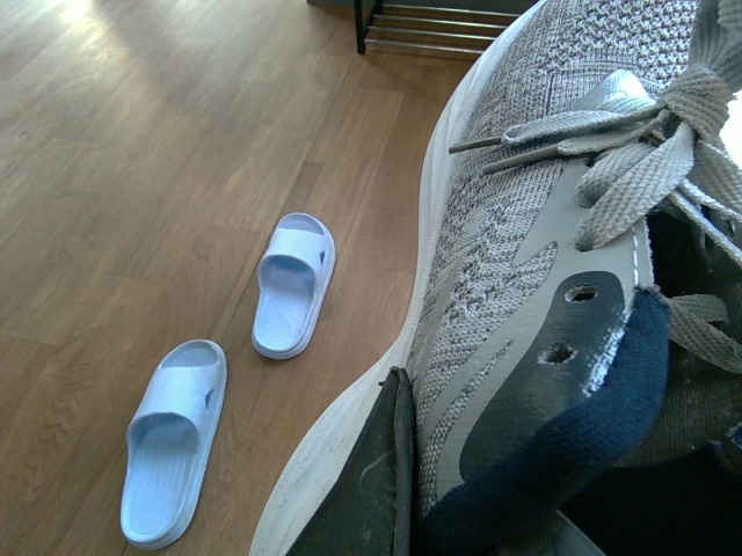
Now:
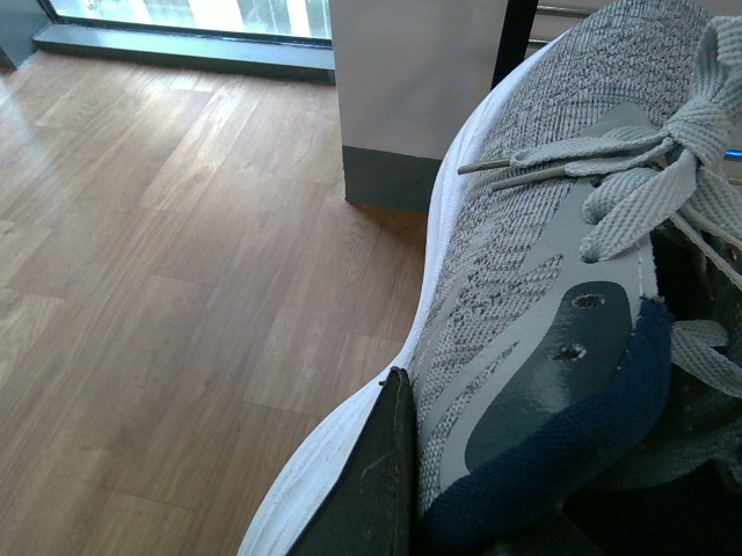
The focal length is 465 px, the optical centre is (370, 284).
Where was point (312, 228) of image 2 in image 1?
hidden
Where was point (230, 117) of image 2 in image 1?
hidden
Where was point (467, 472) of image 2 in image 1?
on the gripper
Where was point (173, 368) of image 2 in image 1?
hidden
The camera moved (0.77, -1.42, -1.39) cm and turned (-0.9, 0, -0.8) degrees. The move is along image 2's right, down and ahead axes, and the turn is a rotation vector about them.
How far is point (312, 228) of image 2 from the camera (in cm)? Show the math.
Same point in image 1: hidden, so can't triangulate
Depth ~ 87.6 cm
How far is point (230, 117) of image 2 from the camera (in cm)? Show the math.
Same point in image 1: hidden, so can't triangulate
Depth ~ 110.1 cm
